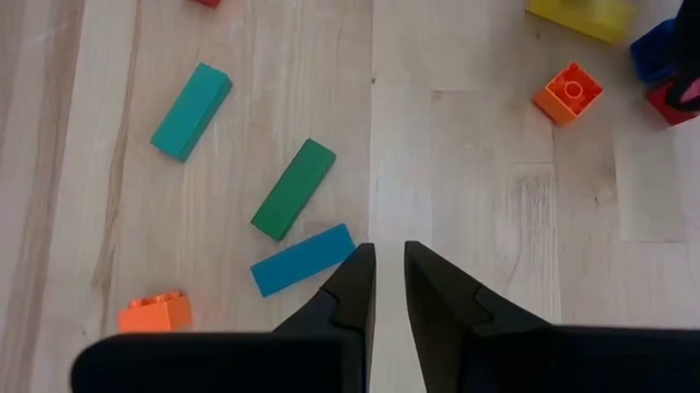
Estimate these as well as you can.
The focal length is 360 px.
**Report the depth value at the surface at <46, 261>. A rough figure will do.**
about 0.26 m

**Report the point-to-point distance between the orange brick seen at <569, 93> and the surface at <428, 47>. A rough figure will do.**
about 0.11 m

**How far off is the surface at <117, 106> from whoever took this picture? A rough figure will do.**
about 0.27 m

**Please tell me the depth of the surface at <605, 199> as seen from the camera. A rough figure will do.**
about 0.27 m

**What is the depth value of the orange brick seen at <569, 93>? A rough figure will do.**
about 0.27 m

